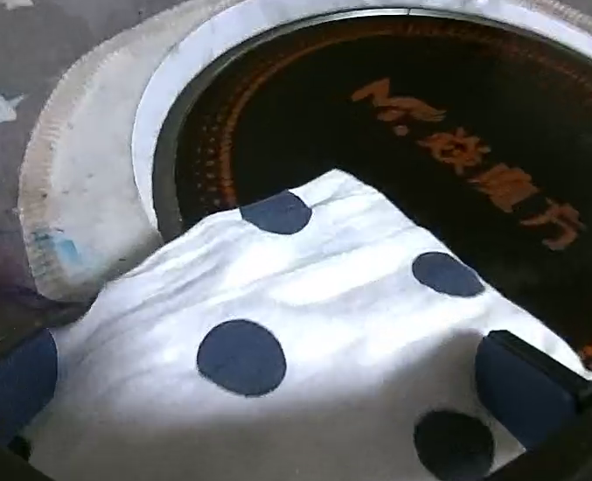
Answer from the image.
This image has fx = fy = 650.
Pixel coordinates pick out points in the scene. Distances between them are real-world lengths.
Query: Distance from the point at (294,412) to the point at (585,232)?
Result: ~144 mm
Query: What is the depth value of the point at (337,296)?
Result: ~163 mm
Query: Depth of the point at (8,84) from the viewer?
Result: ~262 mm
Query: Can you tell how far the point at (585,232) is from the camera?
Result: ~225 mm
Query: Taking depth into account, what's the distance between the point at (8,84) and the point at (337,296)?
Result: ~189 mm
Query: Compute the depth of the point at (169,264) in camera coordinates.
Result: ~166 mm
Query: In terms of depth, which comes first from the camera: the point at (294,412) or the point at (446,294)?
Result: the point at (294,412)
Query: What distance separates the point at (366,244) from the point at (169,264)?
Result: ~54 mm
